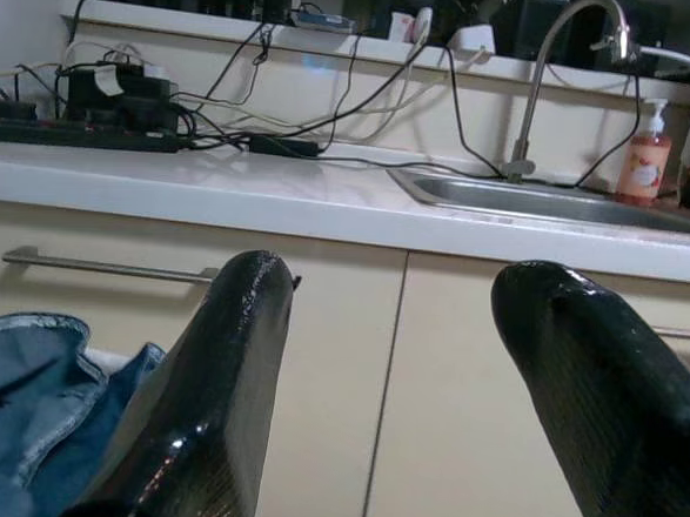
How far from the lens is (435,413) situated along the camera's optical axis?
1.630 feet

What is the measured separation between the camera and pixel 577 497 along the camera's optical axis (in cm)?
7.5

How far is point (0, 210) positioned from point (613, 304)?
517 mm

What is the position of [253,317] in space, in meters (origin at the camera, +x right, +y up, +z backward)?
(-0.014, -0.009, -0.073)

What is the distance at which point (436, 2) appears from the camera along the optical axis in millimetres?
855

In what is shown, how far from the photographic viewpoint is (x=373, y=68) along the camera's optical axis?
0.85 m

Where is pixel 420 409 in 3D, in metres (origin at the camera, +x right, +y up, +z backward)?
(0.078, -0.157, -0.496)

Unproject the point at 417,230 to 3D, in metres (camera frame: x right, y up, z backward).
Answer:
(0.068, 0.026, -0.445)

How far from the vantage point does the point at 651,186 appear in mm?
802

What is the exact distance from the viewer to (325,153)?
0.88 meters

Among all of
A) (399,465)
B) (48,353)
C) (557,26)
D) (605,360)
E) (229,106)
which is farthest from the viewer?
(229,106)

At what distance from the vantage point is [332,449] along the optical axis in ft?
1.67

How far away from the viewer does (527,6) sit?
2.605 feet

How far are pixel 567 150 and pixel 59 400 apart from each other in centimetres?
87.4

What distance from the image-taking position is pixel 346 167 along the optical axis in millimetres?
774

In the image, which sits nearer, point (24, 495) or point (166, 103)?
point (24, 495)

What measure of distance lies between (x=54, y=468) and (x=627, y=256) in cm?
49.7

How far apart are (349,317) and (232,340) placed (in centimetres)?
40.9

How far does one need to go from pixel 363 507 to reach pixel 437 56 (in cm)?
71.9

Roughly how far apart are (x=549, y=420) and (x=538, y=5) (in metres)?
0.90

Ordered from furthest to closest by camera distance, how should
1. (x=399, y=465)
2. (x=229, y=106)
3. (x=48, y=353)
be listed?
(x=229, y=106) → (x=399, y=465) → (x=48, y=353)

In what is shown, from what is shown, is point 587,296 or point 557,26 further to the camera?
point 557,26

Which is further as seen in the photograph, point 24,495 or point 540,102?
point 540,102
